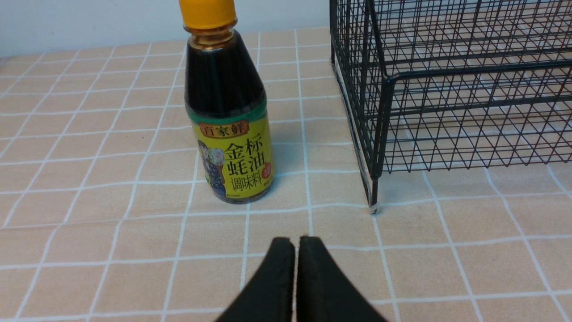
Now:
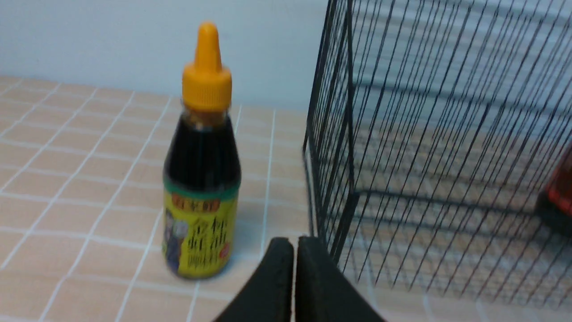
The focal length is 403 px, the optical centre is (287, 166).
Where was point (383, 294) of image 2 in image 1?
[440, 181]
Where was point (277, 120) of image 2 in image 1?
[298, 36]
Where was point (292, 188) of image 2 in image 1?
[325, 99]
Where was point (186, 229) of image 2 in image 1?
[222, 156]
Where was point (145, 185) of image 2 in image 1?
[179, 127]
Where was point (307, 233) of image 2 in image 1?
[349, 139]
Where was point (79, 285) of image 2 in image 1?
[137, 226]
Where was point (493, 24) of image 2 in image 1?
out of view
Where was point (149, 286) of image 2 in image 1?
[202, 216]
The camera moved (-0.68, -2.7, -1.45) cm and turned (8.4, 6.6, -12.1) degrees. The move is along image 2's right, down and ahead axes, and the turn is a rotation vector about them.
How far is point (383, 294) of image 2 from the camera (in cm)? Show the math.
Same point in image 1: (440, 181)
Lens distortion: small
Corrected for the turn = (440, 181) rotated by (-8.4, -6.6, 12.1) degrees = (379, 266)
Disparity in y = 266 - 294 = -28 px
Pixels from centre = 266 - 166 = 100 px
Depth = (focal length * move down - pixels from centre * move ahead) / disparity = (403 * (-2.7) - 100 * (-1.45)) / (-28) = (-1088.1 - (-145)) / (-28) = -943.1 / (-28) = 33.7 cm
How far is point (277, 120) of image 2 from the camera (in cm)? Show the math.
Same point in image 1: (298, 36)
Lens distortion: small
Corrected for the turn = (298, 36) rotated by (-8.4, -6.6, 12.1) degrees = (272, 99)
Disparity in y = 99 - 120 = -21 px
Pixels from centre = 99 - 166 = -67 px
Depth = (focal length * move down - pixels from centre * move ahead) / disparity = (403 * (-2.7) - (-67) * (-1.45)) / (-21) = (-1088.1 - 97.15) / (-21) = -1185.25 / (-21) = 56.4 cm
